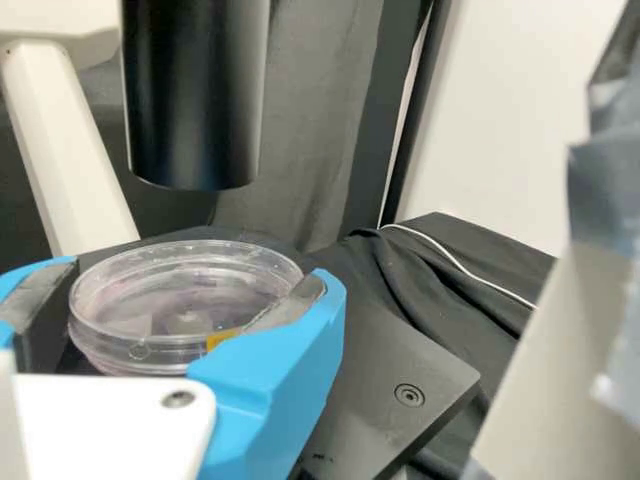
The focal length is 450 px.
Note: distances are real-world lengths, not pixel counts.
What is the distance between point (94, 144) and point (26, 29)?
0.065m

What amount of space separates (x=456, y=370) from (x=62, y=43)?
268 millimetres

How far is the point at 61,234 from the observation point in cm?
23.5

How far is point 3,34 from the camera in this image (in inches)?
9.01

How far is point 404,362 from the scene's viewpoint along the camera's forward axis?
198 millimetres

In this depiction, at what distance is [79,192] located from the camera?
0.787ft

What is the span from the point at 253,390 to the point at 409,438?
11.0cm

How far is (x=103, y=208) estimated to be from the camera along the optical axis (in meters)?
0.245

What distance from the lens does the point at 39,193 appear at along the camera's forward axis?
0.238 meters

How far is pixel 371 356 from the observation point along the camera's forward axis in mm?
199

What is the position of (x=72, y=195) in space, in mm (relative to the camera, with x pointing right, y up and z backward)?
(-129, 23, -238)

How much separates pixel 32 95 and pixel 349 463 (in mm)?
235

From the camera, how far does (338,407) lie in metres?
0.169

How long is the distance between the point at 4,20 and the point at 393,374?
0.258m

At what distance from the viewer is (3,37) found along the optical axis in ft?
0.757

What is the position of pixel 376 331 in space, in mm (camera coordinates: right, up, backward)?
(27, -44, -215)

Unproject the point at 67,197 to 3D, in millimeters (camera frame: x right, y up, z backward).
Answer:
(-131, 22, -236)

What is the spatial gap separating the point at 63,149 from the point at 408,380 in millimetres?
209
